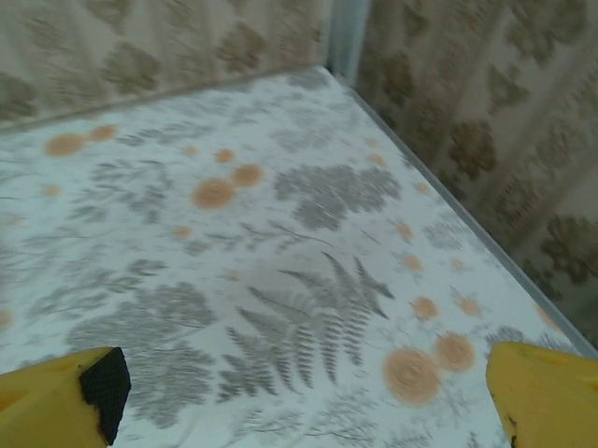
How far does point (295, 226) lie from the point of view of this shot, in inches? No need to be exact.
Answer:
13
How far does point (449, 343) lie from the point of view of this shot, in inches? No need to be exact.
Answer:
11
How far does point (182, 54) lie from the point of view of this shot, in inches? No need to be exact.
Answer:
18
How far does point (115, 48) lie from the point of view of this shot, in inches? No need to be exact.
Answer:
16
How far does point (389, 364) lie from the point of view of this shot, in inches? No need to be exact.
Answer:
11
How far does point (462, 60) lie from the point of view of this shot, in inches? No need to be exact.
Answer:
14
